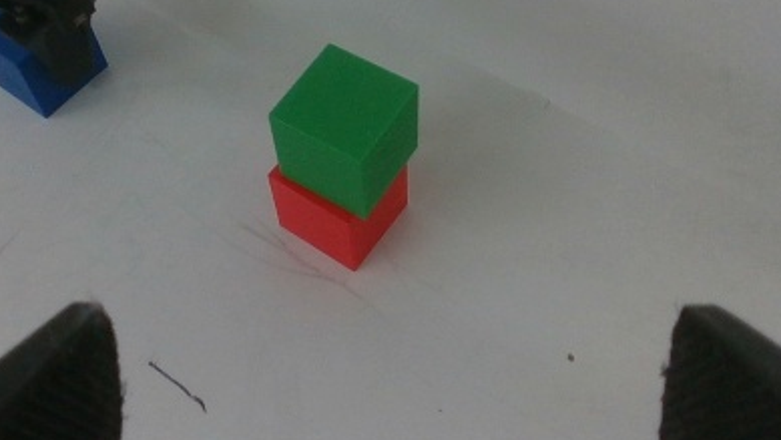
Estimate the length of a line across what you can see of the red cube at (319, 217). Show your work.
Real span: about 6.3 cm
Edge pixels: (277, 217), (395, 219)
Span in pixels = sqrt((395 - 277)^2 + (219 - 217)^2) = 118 px
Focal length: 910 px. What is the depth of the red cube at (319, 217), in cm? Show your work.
Depth = focal length * real span / span in pixels = 910 * 6.3 / 118 = 48.6 cm
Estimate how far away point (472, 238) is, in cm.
48.1
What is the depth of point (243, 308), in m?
0.467
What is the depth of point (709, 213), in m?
0.489
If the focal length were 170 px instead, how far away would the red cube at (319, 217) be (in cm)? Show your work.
Depth = focal length * real span / span in pixels = 170 * 6.3 / 118 = 9.1 cm
